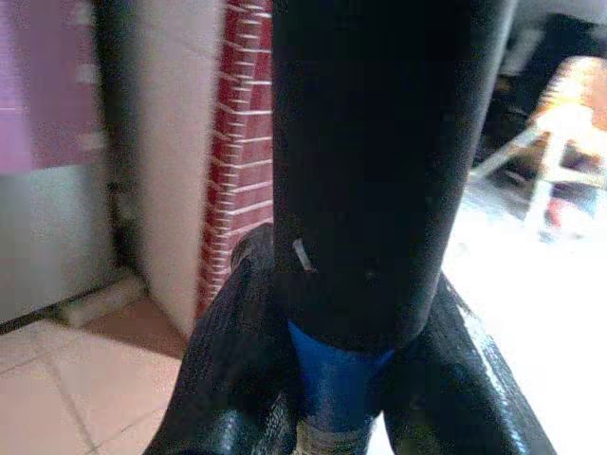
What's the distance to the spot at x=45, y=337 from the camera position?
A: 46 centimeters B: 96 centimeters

B

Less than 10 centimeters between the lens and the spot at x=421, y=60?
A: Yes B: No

A

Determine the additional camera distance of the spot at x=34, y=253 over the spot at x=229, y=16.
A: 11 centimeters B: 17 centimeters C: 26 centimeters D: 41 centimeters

C

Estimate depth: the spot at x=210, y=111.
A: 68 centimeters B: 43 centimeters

A

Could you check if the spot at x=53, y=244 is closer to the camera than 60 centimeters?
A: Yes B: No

B

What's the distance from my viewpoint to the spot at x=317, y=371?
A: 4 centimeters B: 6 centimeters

B

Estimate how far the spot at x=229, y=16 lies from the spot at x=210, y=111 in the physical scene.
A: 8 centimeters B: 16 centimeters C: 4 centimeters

B

